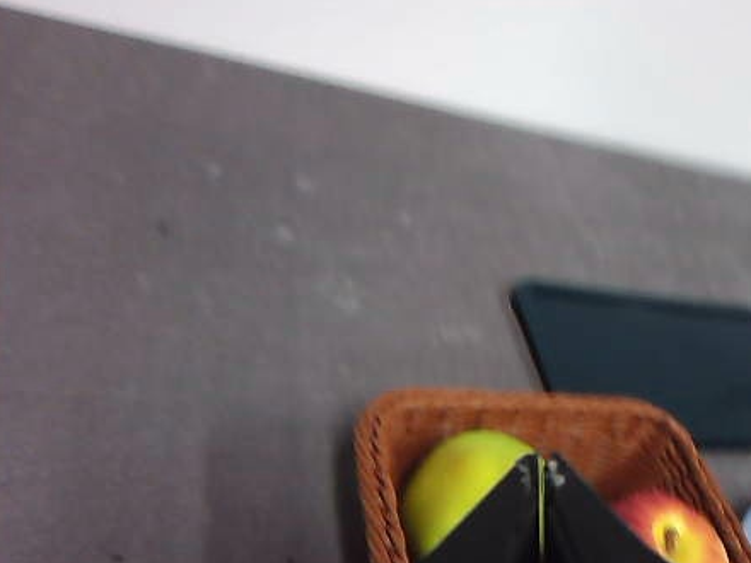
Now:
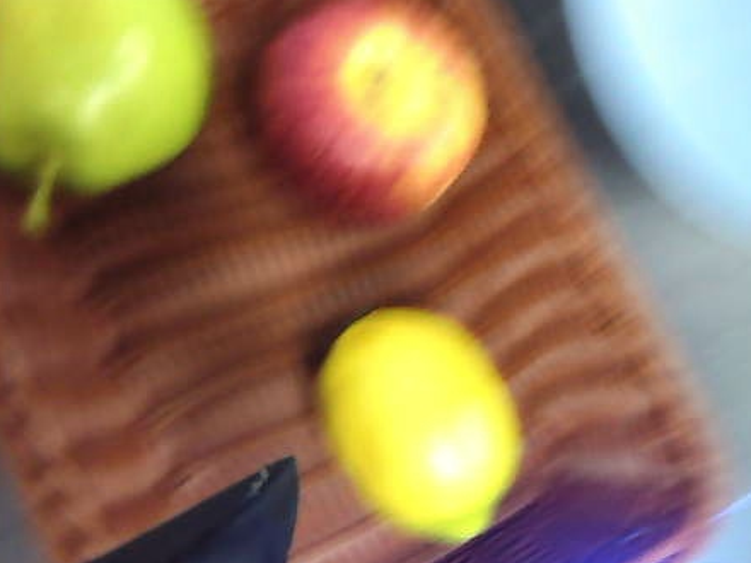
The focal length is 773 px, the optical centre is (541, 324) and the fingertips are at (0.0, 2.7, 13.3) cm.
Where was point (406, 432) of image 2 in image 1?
out of view
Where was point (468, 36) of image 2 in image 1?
[717, 532]
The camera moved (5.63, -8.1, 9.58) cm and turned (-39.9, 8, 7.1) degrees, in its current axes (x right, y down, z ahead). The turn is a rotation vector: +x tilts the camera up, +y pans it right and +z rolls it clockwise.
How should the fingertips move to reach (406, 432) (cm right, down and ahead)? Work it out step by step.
In image 1: out of view, so can't triangulate
Depth by eye ≈ 23.0 cm
Right of the camera = (x - centre x) * depth / focal length = (406 - 541) * 23.0 / 773 = -4.0 cm
Down from the camera = (y - centre y) * depth / focal length = (432 - 324) * 23.0 / 773 = 3.2 cm
From the fingertips = (right, down, depth) - fingertips = (-4.0, 3.2, 23.0) - (0.0, 2.7, 13.3) = (-4.0, 0.5, 9.7) cm
Between the fingers? no
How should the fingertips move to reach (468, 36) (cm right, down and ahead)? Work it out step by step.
In image 1: (717, 532)
Lens distortion: small
With the camera's turn undone = (717, 532) rotated by (39.9, -8, -7.1) degrees = (600, -50)
Parallax in x = 600 - 468 = 132 px
Pixels from centre = 600 - 541 = 59 px
Depth = (focal length * move right - pixels from centre * move ahead) / parallax = (773 * 5.63 - 59 * 9.58) / 132 = (4351.99 - 565.22) / 132 = 3786.77 / 132 = 28.7 cm
Right of the camera = (x - centre x) * depth / focal length = (468 - 541) * 28.7 / 773 = -2.7 cm
Down from the camera = (y - centre y) * depth / focal length = (36 - 324) * 28.7 / 773 = -10.7 cm
From the fingertips = (right, down, depth) - fingertips = (-2.7, -10.7, 28.7) - (0.0, 2.7, 13.3) = (-2.7, -13.4, 15.4) cm
Between the fingers? no
